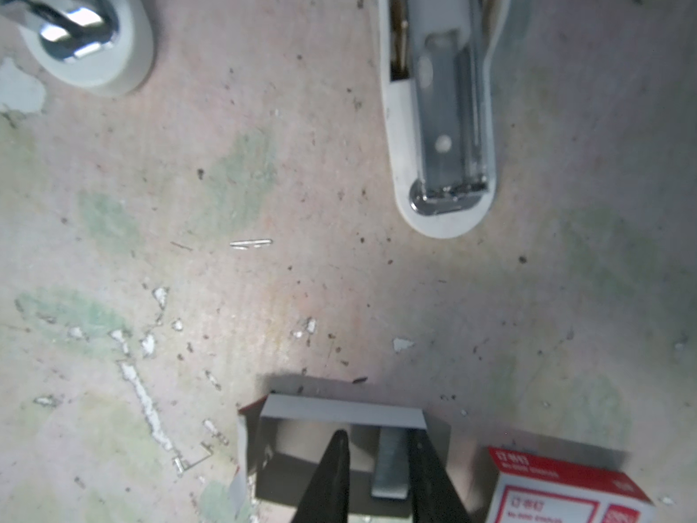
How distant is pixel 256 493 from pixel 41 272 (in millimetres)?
92

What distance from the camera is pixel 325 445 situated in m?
0.093

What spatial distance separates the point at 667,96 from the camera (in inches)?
3.07

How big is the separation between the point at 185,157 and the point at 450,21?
0.251ft

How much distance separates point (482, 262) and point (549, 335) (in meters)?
0.032

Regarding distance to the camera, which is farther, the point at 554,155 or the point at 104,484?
the point at 104,484

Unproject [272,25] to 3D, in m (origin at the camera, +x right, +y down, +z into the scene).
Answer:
(-0.020, -0.059, 0.085)

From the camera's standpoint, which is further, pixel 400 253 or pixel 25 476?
pixel 25 476

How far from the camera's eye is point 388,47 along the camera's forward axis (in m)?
0.067

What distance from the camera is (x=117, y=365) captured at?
0.340 ft

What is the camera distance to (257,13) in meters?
0.085

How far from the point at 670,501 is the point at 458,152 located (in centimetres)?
14.2

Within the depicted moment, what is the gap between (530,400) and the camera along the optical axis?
3.70 inches

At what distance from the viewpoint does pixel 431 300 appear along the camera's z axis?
9.2 centimetres

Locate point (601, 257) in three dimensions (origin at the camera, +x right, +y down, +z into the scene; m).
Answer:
(0.078, -0.001, 0.086)

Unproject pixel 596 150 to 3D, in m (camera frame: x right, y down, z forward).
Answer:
(0.072, -0.030, 0.082)

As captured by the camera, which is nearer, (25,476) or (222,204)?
(222,204)

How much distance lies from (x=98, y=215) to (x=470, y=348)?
0.392 ft

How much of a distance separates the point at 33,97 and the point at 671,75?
176 mm

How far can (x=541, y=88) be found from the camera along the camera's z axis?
81 millimetres

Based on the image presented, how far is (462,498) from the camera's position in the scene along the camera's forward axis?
102 millimetres
